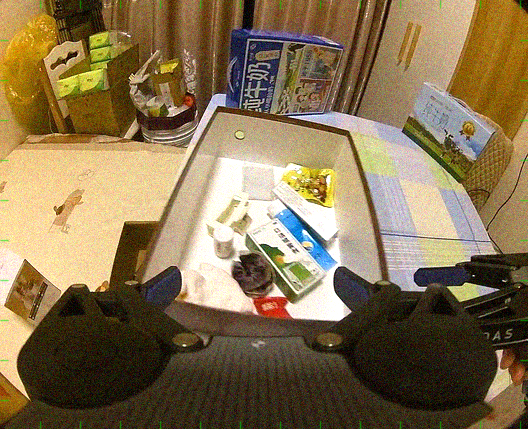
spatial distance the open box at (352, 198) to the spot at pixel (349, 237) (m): 0.059
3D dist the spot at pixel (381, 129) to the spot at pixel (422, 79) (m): 0.391
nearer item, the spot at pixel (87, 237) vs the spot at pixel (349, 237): spot at pixel (349, 237)
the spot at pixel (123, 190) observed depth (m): 0.753
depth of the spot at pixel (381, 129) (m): 0.687
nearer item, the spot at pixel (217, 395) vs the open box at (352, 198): spot at pixel (217, 395)
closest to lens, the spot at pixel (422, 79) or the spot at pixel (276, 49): spot at pixel (276, 49)
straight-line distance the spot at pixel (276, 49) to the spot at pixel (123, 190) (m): 0.651
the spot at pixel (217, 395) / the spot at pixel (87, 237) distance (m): 0.773
